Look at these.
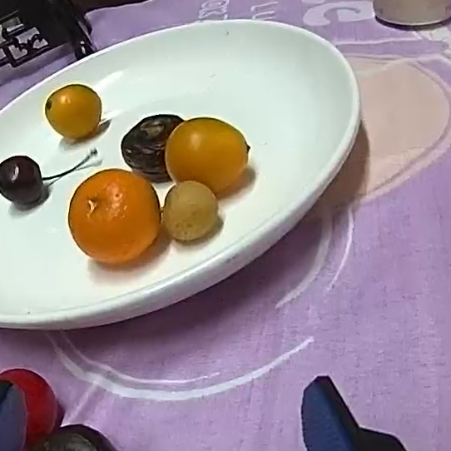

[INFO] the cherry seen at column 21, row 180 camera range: 28.4cm.
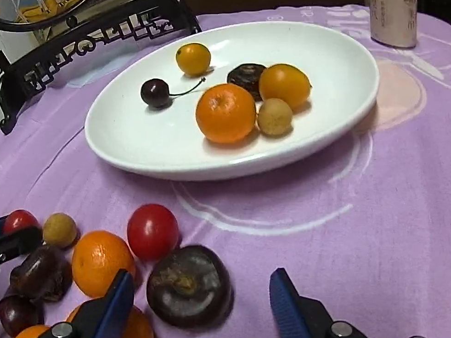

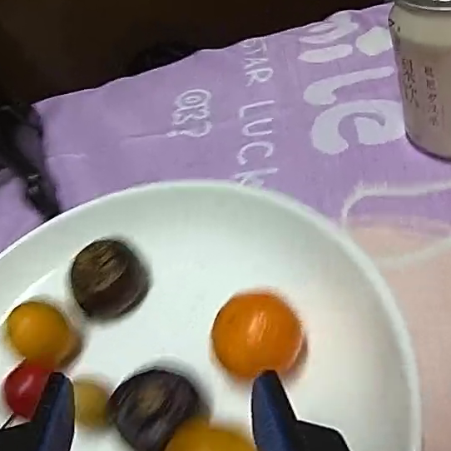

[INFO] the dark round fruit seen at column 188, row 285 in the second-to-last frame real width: 3.9cm.
